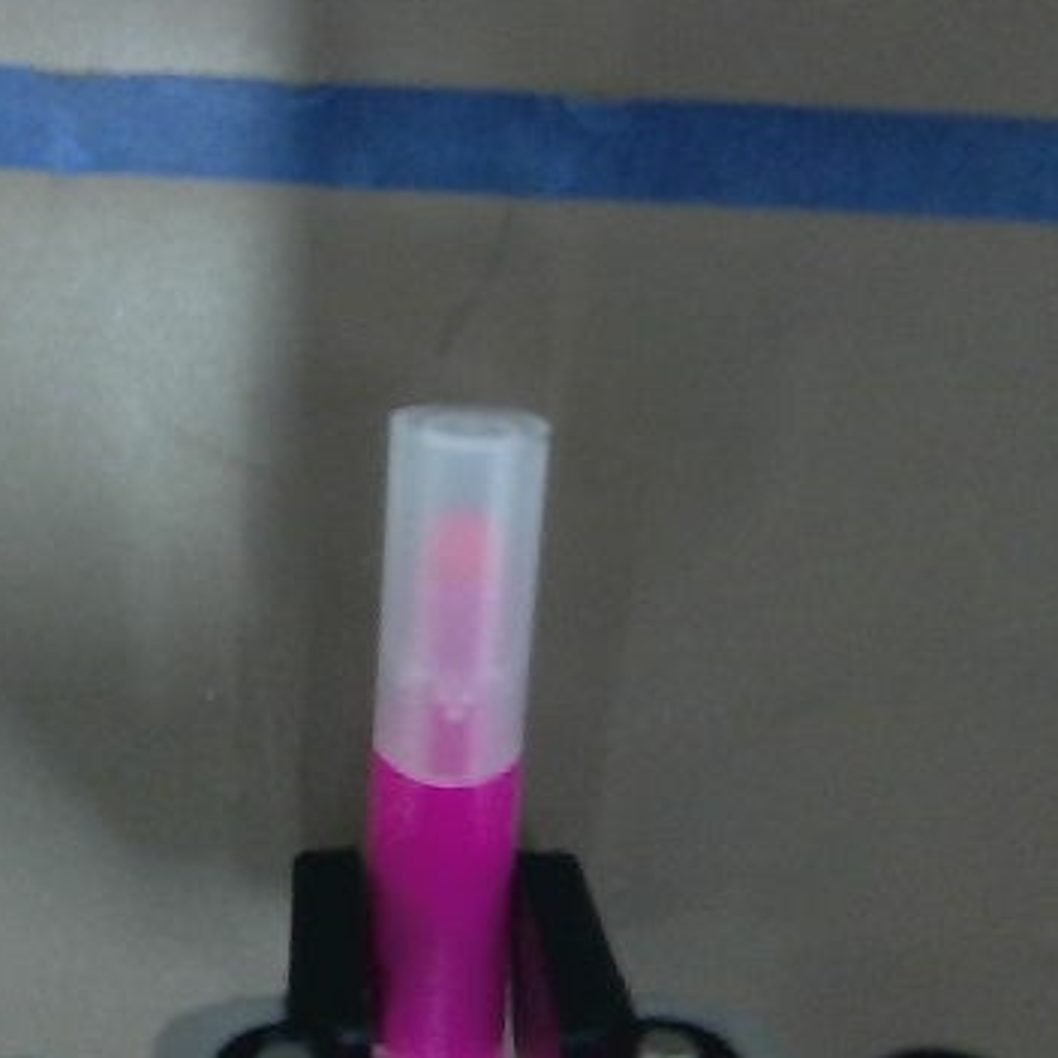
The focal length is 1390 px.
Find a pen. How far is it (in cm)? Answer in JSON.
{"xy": [461, 464], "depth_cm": 13.8}
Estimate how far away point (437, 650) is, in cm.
14.2
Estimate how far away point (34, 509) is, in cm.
14.8
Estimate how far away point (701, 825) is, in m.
0.16
